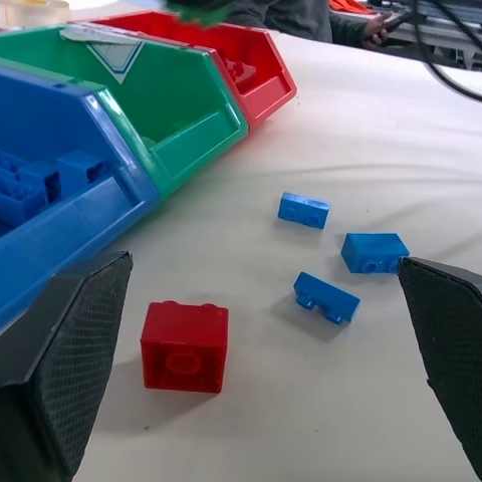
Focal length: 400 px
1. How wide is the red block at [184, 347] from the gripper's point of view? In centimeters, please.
The red block at [184, 347]: about 3.1 centimeters.
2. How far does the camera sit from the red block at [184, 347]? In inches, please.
The camera is 5.6 inches from the red block at [184, 347].
